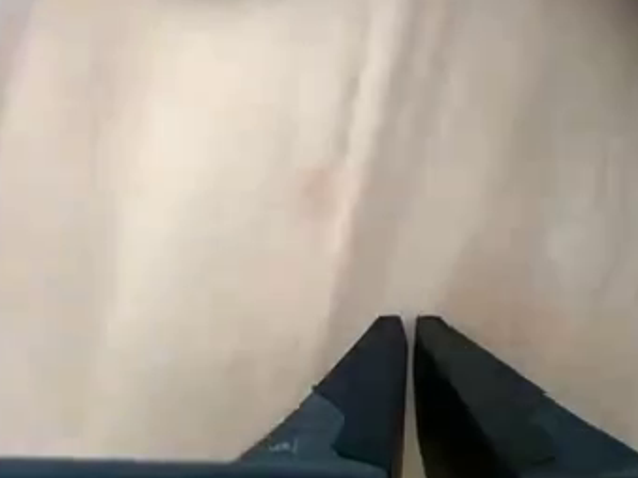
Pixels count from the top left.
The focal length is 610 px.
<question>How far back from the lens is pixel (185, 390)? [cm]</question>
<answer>roughly 11.8 centimeters</answer>
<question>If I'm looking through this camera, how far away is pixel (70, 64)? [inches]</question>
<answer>roughly 5.6 inches</answer>
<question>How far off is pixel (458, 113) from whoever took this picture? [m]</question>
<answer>roughly 0.114 meters</answer>
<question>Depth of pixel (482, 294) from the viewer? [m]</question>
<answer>roughly 0.107 meters</answer>
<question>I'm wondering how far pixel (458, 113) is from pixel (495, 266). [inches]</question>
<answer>roughly 1.2 inches</answer>
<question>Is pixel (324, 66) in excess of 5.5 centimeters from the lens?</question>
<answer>yes</answer>
